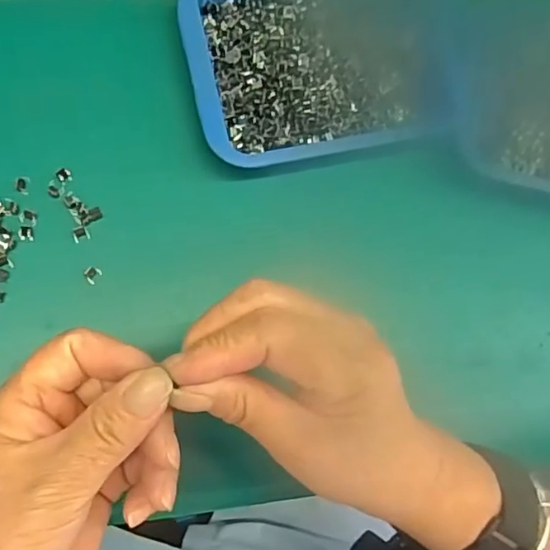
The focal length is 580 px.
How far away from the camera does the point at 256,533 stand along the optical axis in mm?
431

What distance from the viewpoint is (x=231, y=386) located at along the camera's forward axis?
0.690ft

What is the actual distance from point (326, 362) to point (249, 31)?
0.716 feet

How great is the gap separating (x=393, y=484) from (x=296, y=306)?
0.082 metres

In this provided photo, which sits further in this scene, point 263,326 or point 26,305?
point 26,305

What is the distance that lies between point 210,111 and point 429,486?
8.61 inches

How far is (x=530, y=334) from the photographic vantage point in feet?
1.173

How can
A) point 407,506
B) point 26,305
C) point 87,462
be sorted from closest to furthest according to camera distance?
point 87,462, point 407,506, point 26,305

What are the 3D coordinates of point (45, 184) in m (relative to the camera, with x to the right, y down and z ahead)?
(-0.128, -0.050, 0.311)

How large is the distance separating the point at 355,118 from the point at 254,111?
6.1 centimetres

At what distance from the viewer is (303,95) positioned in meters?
0.337

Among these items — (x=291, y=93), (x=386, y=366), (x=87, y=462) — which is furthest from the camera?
(x=291, y=93)

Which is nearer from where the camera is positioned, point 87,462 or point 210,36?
point 87,462

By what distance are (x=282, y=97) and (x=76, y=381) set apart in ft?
0.661

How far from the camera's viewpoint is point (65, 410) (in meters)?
0.211

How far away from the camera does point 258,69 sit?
0.333 meters

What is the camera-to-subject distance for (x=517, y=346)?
0.358m

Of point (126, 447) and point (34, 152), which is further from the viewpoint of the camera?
point (34, 152)

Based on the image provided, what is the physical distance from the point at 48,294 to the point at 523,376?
0.915 feet

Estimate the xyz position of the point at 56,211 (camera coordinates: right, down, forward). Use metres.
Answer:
(-0.121, -0.035, 0.309)

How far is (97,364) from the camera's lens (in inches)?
8.35

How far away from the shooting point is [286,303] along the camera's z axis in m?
0.213

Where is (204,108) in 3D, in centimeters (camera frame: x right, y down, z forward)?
(-4.0, -9.1, 32.0)
